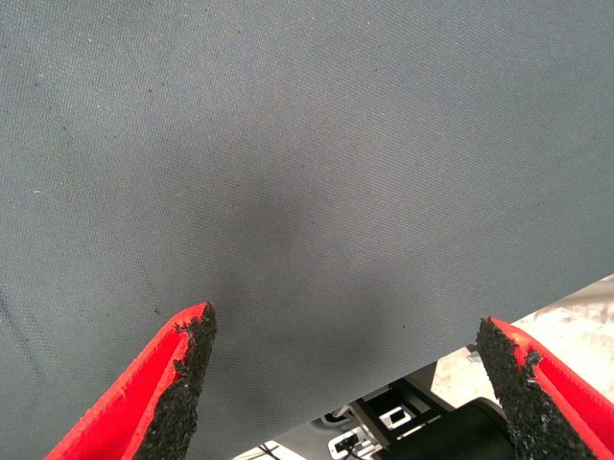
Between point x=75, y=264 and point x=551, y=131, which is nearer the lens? point x=75, y=264
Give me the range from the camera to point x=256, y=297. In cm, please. about 15.7 cm
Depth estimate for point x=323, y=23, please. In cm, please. about 14.2 cm
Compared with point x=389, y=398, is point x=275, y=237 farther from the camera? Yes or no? no
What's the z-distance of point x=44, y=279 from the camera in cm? about 13.3 cm
